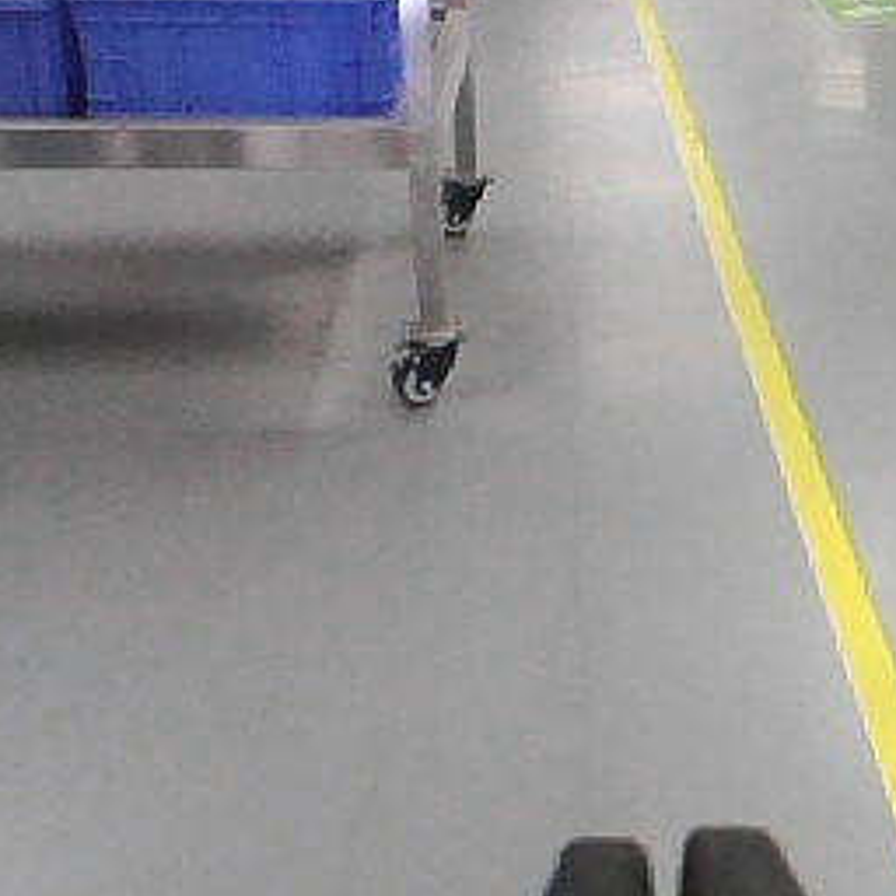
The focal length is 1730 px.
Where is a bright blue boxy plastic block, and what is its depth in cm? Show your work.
Position in the image: (180, 33)
Endpoints: (78, 35), (397, 35)
Span in pixels = 397 - 78 = 319 px
Physical span ≈ 40.4 cm
Depth = focal length * physical span / span in pixels = 1730 * 40.4 / 319 = 219.1 cm
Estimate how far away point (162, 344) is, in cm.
256.1
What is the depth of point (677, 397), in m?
2.413
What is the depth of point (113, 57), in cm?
224.2
